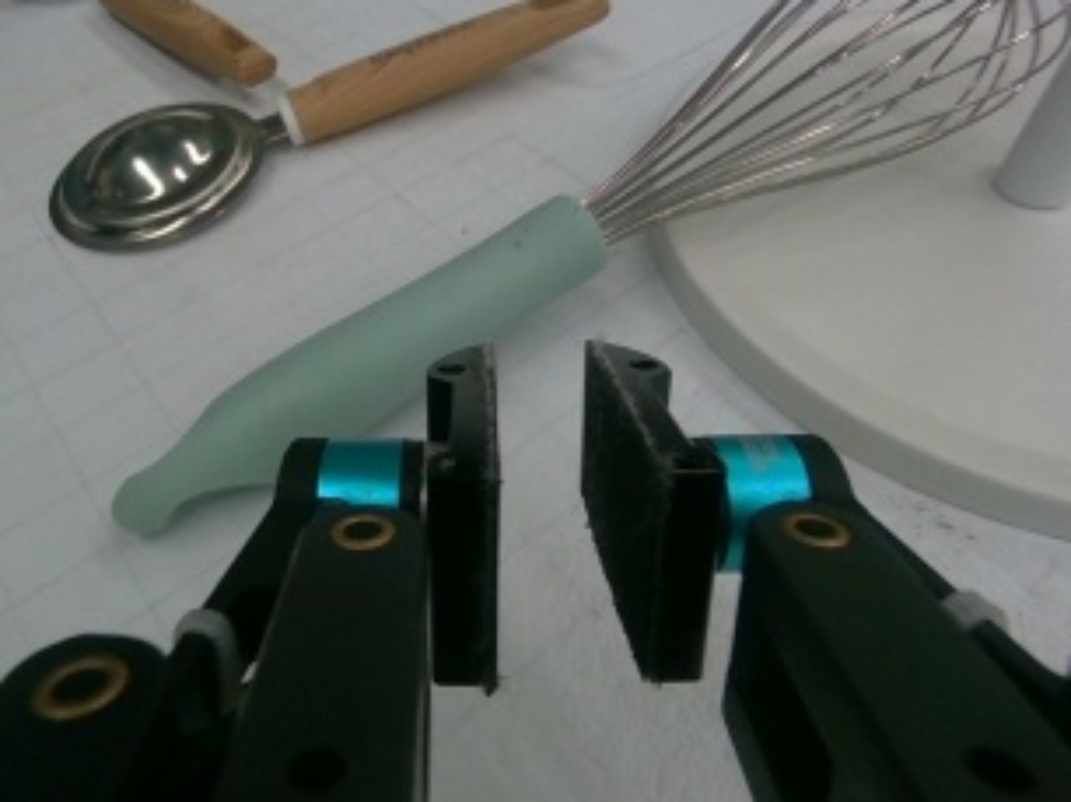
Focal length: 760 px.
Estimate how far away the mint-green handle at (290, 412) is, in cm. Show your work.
Actual span ≈ 13.3 cm
Endpoints: (114, 518), (597, 228)
Span in the image = √((597 − 114)² + (518 − 228)²) = 563 px
Depth = focal length × actual span ÷ span in the image = 760 × 13.3 ÷ 563 = 18.0 cm
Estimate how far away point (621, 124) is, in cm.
26.1
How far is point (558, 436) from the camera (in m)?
0.183
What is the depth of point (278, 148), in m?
0.262
